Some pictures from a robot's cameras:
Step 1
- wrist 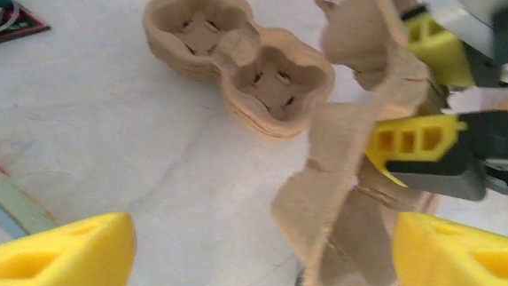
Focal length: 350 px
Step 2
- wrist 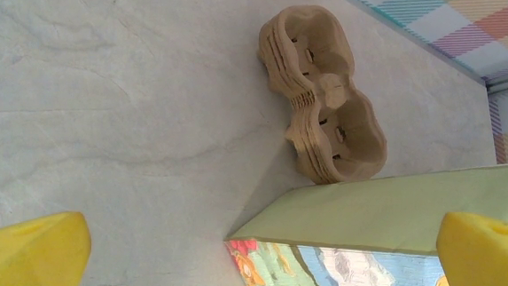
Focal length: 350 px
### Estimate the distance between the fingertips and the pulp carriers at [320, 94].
30.9cm.

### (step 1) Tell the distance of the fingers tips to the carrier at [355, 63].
11.0cm.

